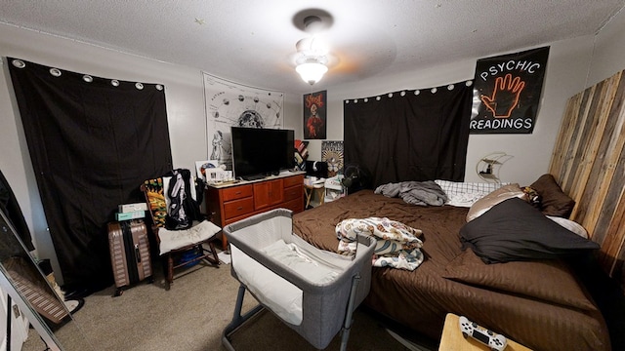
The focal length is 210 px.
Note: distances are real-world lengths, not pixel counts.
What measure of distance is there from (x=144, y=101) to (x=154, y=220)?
127 cm

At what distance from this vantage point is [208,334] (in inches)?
59.1

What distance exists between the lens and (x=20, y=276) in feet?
3.27

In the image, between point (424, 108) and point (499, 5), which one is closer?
point (499, 5)

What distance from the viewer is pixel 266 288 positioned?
1116 mm

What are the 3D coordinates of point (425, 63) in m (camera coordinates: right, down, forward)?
(1.36, -1.35, 2.52)

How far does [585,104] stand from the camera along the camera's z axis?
1737 millimetres

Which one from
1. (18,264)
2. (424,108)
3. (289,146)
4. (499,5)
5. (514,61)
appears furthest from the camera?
(289,146)

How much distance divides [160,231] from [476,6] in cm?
324

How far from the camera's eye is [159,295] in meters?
1.88

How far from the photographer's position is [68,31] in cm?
171

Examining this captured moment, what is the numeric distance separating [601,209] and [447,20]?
5.23ft

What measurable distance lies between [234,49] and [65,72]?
1.42 metres

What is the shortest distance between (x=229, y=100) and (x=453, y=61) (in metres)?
2.95

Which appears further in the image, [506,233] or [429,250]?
[429,250]

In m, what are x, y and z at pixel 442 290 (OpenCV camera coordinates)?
(0.71, 0.62, 1.13)

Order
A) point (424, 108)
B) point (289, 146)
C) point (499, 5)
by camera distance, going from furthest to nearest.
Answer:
point (289, 146), point (424, 108), point (499, 5)

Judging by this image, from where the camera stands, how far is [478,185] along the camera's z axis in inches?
96.1

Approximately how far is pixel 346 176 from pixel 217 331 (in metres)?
2.43

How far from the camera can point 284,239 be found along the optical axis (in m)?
1.64

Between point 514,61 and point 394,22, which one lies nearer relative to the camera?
point 394,22

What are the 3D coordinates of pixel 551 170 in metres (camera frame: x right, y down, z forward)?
(2.41, -0.05, 2.11)

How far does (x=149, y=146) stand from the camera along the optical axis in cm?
229
